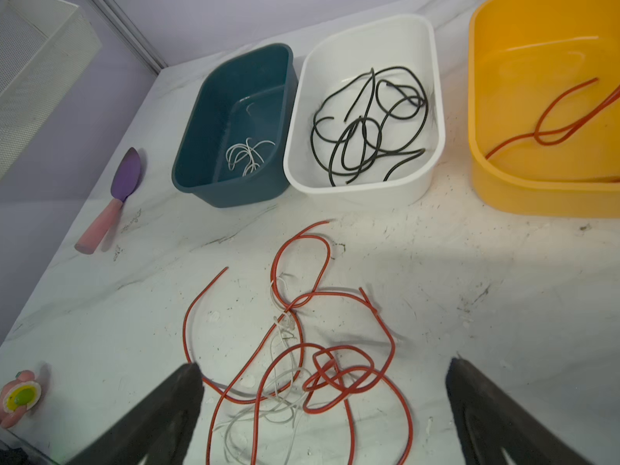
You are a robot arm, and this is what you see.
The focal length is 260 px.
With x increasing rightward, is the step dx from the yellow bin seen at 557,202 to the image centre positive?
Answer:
No.
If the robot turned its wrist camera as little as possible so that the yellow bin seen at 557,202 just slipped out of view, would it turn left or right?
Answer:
Left.
